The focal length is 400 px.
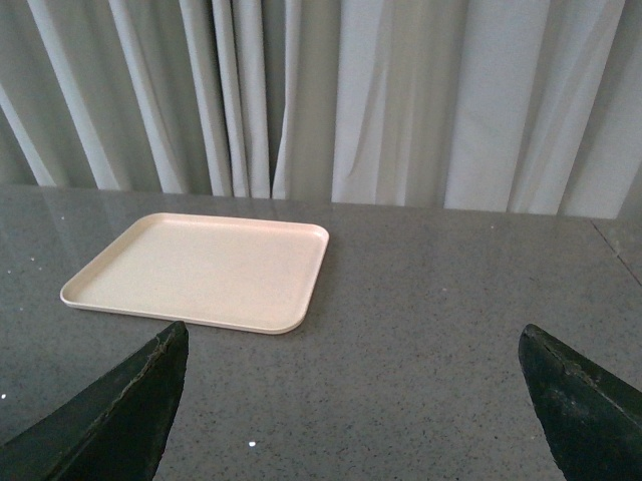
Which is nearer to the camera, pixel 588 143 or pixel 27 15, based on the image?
pixel 588 143

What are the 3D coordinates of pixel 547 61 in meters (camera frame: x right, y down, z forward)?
(0.287, -0.234, 0.502)

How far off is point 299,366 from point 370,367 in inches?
2.74

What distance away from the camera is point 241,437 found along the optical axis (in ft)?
1.078

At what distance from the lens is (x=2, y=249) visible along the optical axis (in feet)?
1.936

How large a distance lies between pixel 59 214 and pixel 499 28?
2.406ft

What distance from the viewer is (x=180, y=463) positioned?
0.311 m

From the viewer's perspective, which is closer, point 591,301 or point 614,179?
point 591,301

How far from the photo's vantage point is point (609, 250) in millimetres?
557

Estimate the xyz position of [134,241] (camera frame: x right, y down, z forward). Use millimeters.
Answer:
(-283, -7, 604)

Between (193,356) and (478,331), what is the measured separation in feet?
0.988

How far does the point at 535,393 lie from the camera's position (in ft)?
0.302

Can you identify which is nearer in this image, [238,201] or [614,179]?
[614,179]

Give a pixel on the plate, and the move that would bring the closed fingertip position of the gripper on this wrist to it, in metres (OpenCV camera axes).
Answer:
[202,272], offset (-0.166, 0.013, 0.431)

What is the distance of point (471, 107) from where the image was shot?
0.553 metres

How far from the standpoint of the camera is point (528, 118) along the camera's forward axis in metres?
0.545

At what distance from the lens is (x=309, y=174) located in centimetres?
68.6

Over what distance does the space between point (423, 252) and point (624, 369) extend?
26.0cm
